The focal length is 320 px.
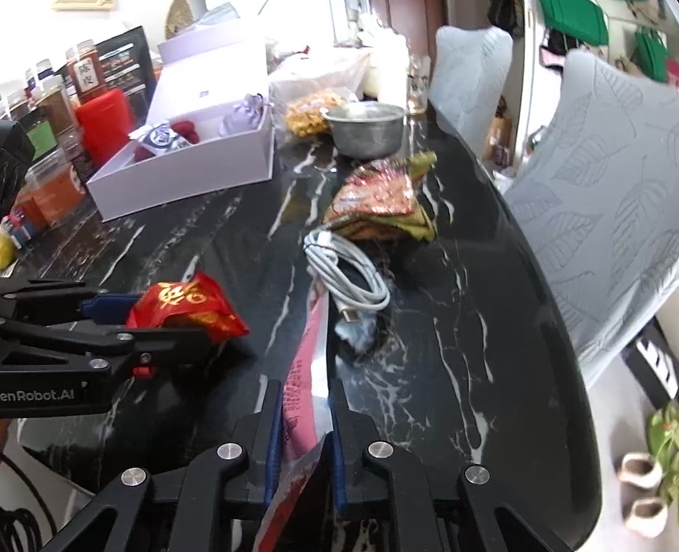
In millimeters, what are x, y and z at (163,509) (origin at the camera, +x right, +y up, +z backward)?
(-41, -56, -53)

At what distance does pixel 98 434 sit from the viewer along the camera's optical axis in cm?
12.8

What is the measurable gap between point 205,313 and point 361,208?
0.375ft

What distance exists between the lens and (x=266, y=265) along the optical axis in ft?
0.735

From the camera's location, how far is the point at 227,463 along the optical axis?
0.065 meters

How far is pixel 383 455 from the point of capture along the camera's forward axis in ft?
0.238

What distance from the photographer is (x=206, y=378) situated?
0.158m

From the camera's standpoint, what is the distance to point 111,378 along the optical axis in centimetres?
8.6

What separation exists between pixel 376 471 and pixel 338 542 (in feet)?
0.215

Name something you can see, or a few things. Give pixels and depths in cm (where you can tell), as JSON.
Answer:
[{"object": "pink pouch", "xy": [306, 365], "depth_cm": 12.1}, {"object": "white cable", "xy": [347, 277]}, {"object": "white box", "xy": [187, 163], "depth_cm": 29.7}]

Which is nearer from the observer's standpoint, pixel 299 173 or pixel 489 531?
pixel 489 531

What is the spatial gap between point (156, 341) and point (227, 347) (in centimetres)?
5.4

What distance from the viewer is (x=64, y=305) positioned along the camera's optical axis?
129 mm

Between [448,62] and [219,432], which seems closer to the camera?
[219,432]

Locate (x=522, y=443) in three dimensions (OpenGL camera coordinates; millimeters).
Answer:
(93, -78, -122)

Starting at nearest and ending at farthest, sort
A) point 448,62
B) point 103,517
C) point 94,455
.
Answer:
point 103,517 → point 94,455 → point 448,62

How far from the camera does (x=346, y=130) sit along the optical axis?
312 mm

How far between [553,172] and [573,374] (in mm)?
465
